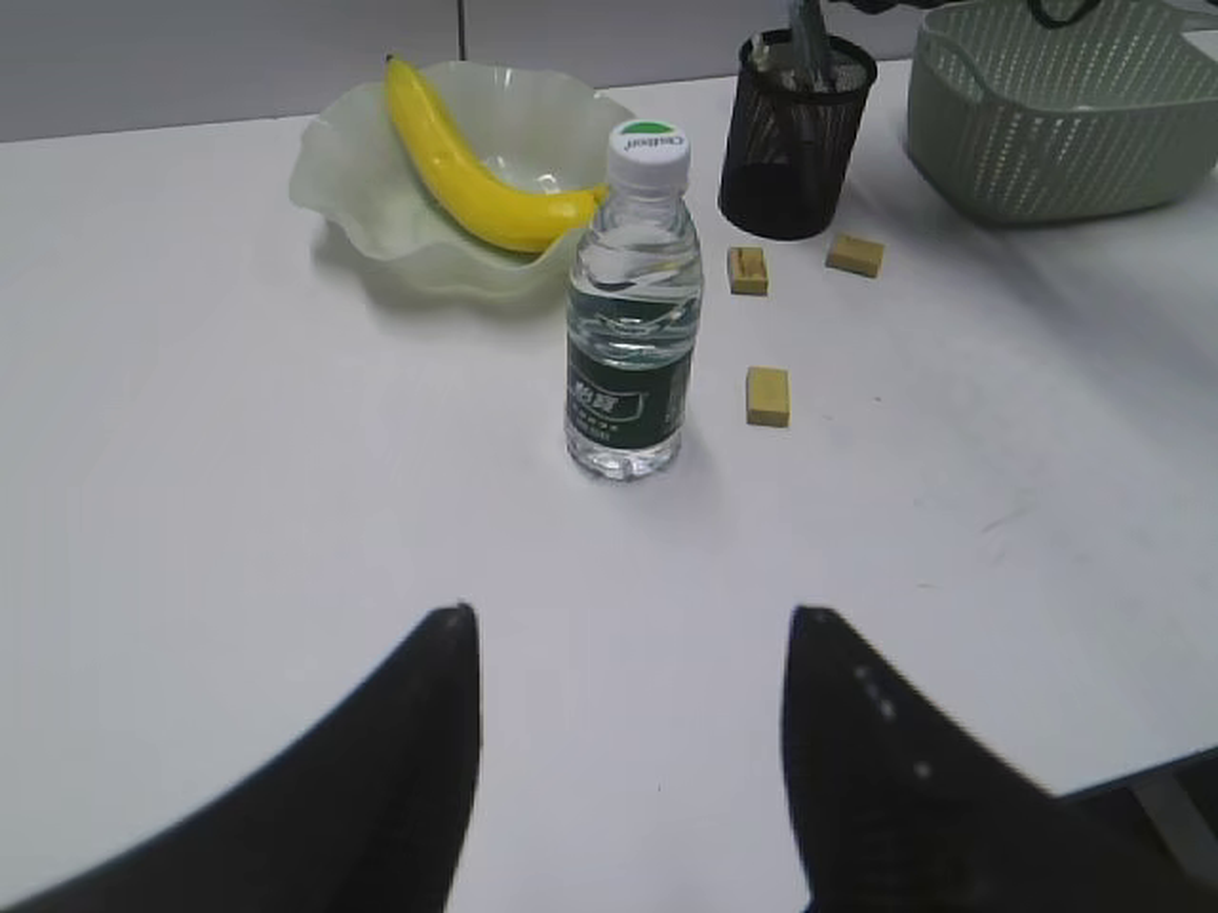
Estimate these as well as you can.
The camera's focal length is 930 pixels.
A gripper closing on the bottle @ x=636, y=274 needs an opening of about 54 mm.
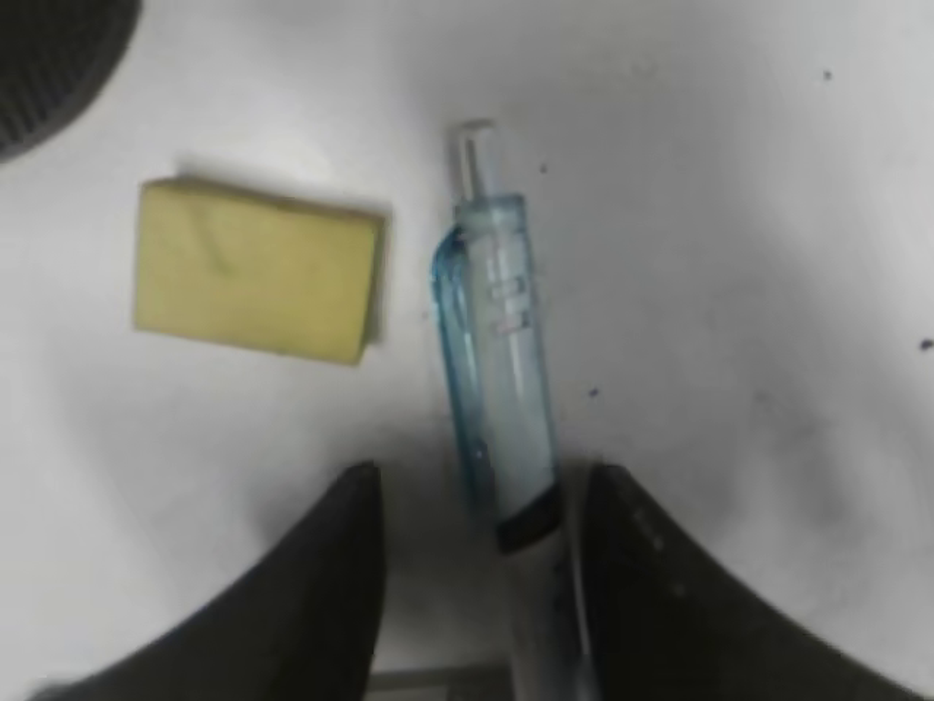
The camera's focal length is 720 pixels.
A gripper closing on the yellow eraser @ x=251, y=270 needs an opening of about 22 mm.
